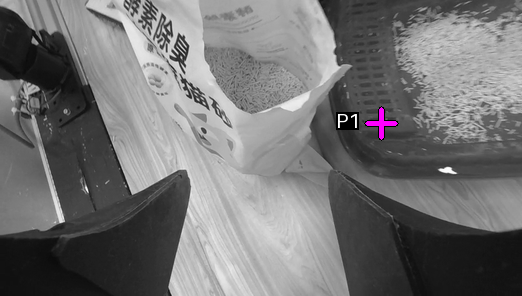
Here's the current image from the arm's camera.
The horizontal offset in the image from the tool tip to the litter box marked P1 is 130 millimeters to the right.
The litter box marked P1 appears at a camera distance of 265 millimeters.
